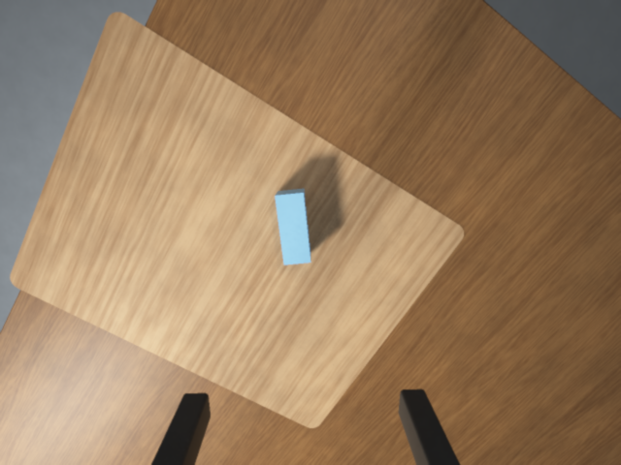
Of the two, pixel (534,38) and pixel (409,260), which one is farther back?
pixel (534,38)
Which of pixel (563,24) and the block at (293,226) is the camera farther from?
pixel (563,24)
How far off is the block at (293,226) from pixel (563,24)?
about 1.330 meters
Tell me the distance between pixel (328,190) and pixel (435,83).
about 0.137 meters
How far are pixel (298,87) and pixel (310,232) from each other?
about 0.138 meters
